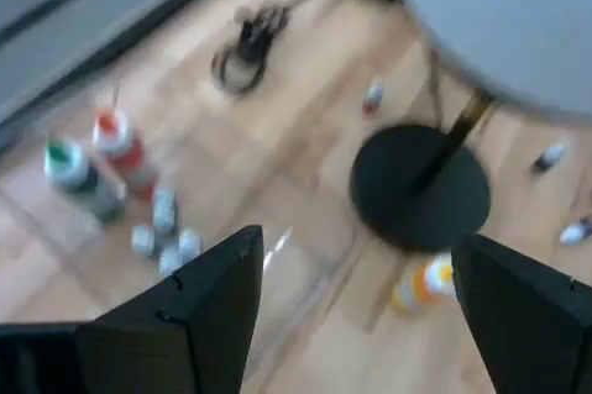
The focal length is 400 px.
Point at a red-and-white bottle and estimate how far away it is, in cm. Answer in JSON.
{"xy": [118, 142], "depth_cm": 31.8}
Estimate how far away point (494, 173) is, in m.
0.469
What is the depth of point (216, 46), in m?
0.500
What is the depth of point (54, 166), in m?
0.295
